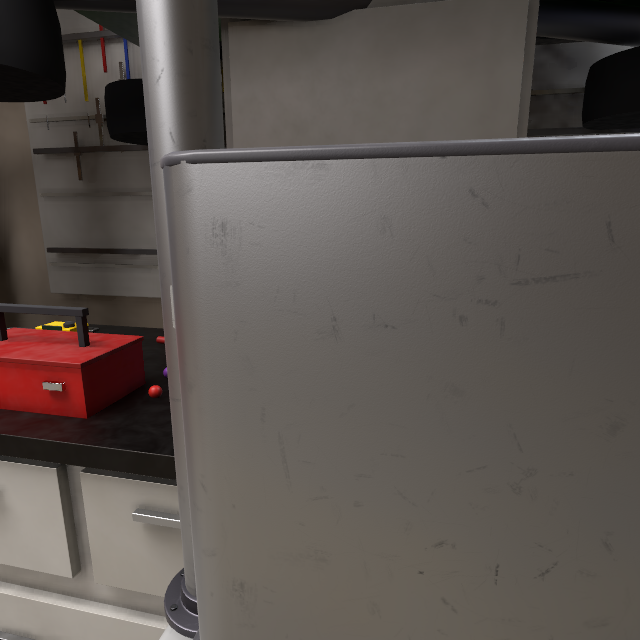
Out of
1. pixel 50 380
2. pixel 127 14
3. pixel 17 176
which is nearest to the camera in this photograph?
pixel 50 380

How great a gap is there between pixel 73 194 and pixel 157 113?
12.665ft

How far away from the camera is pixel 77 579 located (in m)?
1.051

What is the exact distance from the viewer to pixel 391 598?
0.206 metres

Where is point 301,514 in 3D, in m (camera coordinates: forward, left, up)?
(0.206, 0.008, -0.087)

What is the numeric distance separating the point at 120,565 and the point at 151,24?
102.8 centimetres

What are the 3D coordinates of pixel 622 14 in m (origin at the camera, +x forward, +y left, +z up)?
(2.085, -1.364, 1.378)

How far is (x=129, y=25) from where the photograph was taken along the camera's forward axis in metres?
2.501

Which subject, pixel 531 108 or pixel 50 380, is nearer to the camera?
pixel 50 380

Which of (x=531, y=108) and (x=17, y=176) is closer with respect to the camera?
(x=531, y=108)

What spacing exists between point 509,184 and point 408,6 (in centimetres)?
208.4

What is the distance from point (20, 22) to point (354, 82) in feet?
3.925

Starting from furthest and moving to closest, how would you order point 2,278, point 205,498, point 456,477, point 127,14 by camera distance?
point 2,278
point 127,14
point 205,498
point 456,477

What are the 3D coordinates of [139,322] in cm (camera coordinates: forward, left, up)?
(388.5, 151.7, -2.1)

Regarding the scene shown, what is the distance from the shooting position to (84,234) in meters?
3.689

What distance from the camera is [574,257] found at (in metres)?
0.158

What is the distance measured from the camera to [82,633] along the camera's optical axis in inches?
41.21

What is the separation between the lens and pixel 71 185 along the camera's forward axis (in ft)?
11.864

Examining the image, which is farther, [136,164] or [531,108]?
[136,164]

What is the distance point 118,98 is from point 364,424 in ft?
9.954

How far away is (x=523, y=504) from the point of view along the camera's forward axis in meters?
0.182

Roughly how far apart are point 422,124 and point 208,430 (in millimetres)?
1977

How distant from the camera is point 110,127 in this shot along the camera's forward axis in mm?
2773
